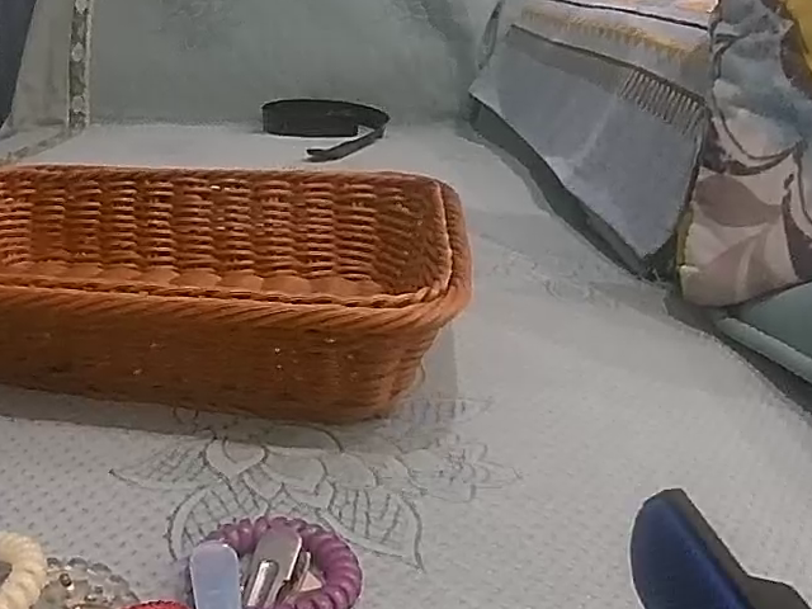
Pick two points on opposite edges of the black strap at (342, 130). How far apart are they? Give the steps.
True size ~ 17.1 cm
Endpoints: (264, 130), (385, 130)
Size in the image = 385 - 264 = 121 px
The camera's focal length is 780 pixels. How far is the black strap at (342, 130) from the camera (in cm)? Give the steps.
Distance from the camera = focal length * true size / size in the image = 780 * 17.1 / 121 = 110.2 cm
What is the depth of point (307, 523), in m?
0.243
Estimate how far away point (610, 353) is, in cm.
40.0
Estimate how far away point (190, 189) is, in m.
0.452
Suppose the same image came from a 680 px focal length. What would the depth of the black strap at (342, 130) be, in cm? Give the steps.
Distance from the camera = focal length * true size / size in the image = 680 * 17.1 / 121 = 96.1 cm
